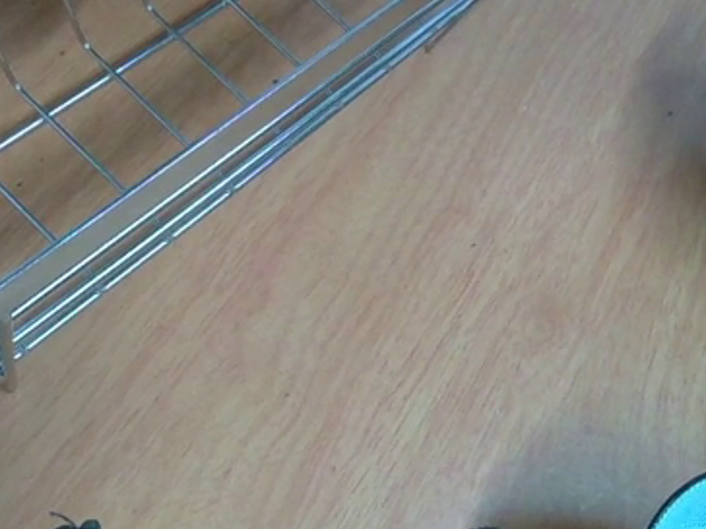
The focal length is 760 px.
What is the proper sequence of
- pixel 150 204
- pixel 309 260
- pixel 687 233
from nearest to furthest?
pixel 150 204 < pixel 309 260 < pixel 687 233

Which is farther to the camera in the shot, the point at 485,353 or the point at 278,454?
the point at 485,353

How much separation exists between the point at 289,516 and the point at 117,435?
6.3 centimetres

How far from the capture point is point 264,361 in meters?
0.27

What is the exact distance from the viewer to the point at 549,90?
0.37m

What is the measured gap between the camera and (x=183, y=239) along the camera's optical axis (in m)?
0.28

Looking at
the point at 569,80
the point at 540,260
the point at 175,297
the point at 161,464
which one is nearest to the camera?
the point at 161,464

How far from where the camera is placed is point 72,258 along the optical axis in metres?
0.16

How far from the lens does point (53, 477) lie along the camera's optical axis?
0.23 meters

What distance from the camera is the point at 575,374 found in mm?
302

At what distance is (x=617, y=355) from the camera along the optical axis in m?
0.31

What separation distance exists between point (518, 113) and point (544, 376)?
0.410 ft

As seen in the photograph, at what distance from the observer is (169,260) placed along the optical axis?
0.902 ft

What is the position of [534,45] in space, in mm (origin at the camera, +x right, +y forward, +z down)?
(85, 377, -104)

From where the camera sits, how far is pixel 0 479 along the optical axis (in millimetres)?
226

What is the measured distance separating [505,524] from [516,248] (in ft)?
0.37

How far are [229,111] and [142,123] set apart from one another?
1.43 inches

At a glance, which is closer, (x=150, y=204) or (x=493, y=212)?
(x=150, y=204)

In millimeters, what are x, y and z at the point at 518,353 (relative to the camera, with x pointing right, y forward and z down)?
(63, 299, 35)

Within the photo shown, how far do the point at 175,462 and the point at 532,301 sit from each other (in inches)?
6.09

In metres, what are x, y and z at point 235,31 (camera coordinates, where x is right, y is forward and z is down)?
(-0.051, 0.331, -0.101)

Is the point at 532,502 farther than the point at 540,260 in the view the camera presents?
No

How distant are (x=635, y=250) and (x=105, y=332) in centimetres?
22.3
